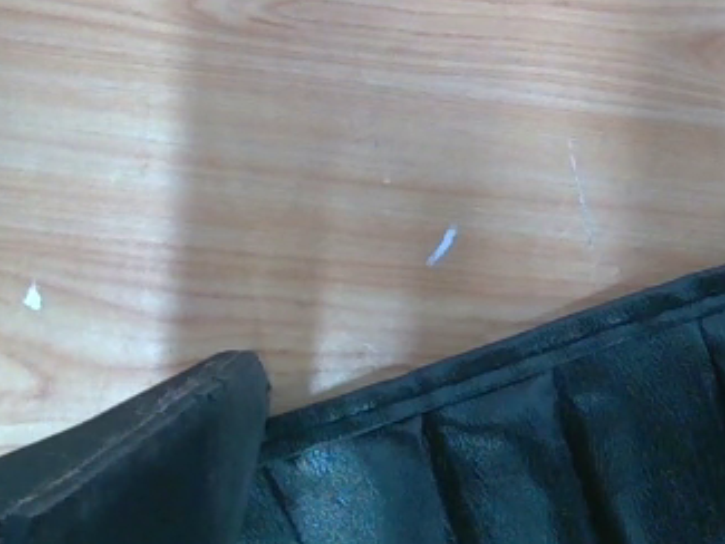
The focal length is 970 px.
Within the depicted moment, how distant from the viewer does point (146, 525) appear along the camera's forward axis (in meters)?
0.114

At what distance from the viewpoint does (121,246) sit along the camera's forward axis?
15.8cm

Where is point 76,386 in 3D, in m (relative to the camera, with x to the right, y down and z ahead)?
(-0.044, 0.018, 0.163)

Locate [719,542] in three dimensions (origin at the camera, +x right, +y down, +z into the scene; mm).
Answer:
(56, 43, 145)

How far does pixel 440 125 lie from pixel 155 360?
0.191 feet

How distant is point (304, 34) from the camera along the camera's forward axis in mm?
149

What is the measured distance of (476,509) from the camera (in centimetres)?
15.2

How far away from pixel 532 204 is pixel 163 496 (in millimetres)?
68

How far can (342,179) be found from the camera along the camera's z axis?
0.496 feet

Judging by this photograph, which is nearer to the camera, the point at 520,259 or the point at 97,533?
the point at 97,533

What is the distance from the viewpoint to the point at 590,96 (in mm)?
144

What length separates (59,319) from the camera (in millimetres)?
161

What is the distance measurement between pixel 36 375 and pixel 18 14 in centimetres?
5.5

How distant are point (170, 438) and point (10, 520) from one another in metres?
0.032

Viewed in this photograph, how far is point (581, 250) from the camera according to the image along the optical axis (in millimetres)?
147

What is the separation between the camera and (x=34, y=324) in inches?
6.37

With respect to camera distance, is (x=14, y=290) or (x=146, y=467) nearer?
(x=146, y=467)

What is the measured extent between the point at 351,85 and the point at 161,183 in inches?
1.29

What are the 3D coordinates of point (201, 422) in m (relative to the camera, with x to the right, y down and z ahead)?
(-0.020, 0.020, 0.131)

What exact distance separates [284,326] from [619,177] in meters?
0.057

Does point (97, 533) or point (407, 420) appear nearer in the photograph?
point (97, 533)
